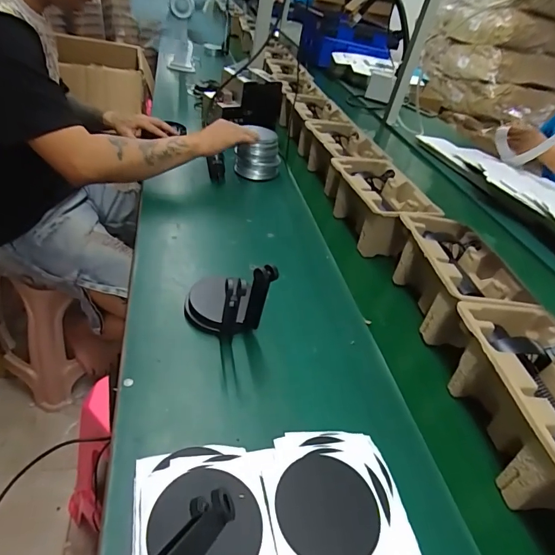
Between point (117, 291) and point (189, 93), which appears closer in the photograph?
point (117, 291)

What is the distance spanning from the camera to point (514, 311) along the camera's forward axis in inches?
21.72

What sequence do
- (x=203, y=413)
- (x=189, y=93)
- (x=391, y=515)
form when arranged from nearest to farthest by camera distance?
(x=391, y=515), (x=203, y=413), (x=189, y=93)

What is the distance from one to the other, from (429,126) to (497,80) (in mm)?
648

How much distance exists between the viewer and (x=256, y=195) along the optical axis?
2.872 feet

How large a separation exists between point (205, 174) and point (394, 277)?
443 millimetres

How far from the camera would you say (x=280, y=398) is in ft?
1.62

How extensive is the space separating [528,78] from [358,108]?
111.9 cm

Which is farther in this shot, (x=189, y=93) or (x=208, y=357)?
(x=189, y=93)

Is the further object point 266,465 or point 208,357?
point 208,357

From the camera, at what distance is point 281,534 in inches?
14.01

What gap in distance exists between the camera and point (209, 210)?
828 mm

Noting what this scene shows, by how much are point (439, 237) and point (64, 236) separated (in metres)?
0.76

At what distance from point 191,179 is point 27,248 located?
386 millimetres

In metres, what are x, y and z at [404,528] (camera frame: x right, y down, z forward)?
(0.116, 0.230, 0.382)

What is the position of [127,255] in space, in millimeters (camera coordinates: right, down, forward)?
(-344, -51, 906)

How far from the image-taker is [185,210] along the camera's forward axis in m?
0.82

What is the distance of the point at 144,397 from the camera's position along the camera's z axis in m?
0.46

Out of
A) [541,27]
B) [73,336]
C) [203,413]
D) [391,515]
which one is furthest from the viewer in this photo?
[541,27]

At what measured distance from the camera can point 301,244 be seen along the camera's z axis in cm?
74.6

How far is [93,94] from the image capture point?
1.21 meters

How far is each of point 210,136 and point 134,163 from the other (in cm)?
16.8

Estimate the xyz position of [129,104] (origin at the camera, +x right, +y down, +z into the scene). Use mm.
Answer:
(-472, -552, 1250)
